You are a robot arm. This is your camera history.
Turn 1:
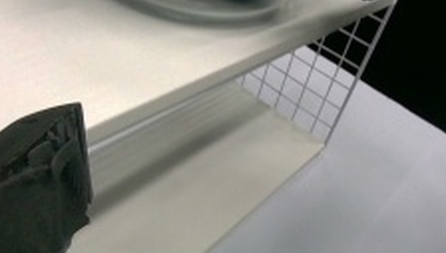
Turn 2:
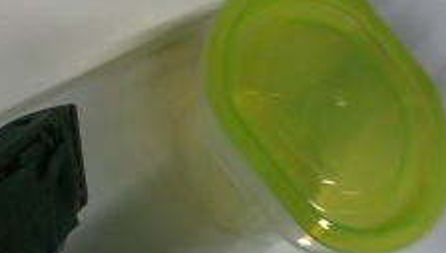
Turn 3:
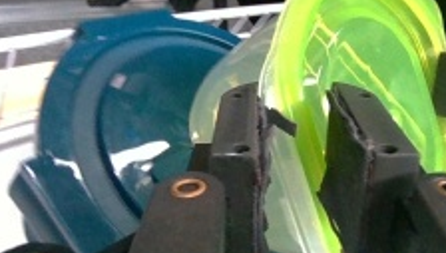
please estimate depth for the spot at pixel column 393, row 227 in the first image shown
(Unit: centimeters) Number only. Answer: 41.7
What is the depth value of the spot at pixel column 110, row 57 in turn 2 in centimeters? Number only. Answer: 16.9
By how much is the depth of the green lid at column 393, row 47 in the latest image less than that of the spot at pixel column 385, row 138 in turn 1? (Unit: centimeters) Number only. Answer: 35.1
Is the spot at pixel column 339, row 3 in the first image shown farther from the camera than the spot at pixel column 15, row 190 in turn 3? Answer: yep
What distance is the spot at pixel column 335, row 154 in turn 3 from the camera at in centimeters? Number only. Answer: 9.4
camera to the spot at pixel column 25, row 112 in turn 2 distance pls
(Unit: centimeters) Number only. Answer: 15.6
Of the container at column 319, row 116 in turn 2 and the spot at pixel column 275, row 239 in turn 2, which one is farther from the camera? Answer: spot at pixel column 275, row 239 in turn 2
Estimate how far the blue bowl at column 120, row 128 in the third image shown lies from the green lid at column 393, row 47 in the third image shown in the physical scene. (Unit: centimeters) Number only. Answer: 11.3
